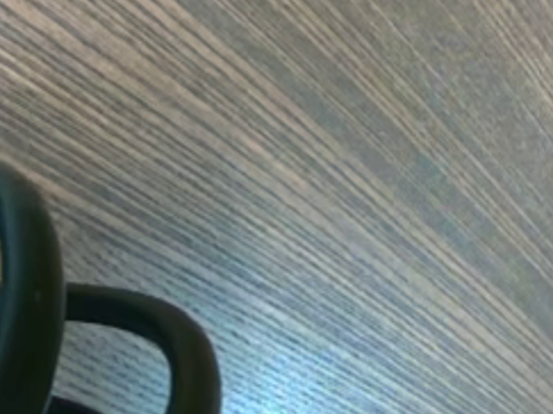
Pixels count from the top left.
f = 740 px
<question>Where along the depth axis is point (x=326, y=301), counting from the camera? Reply in plain English.</question>
<answer>I'd say 18.9 centimeters.</answer>
<question>So which is further, point (x=139, y=80) or point (x=463, y=290)? Reply in plain English.</question>
<answer>Point (x=463, y=290) is further.</answer>
<question>Point (x=51, y=142) — depth? Reply in plain English.</question>
<answer>About 14.1 centimeters from the camera.</answer>
<question>Where along the depth axis is point (x=506, y=271), counting from the camera? Reply in plain English.</question>
<answer>It's about 23.1 centimeters away.</answer>
<question>how far away is point (x=164, y=103) from the camera in this shot
Reply in plain English.</question>
<answer>Depth: 15.4 centimeters.</answer>
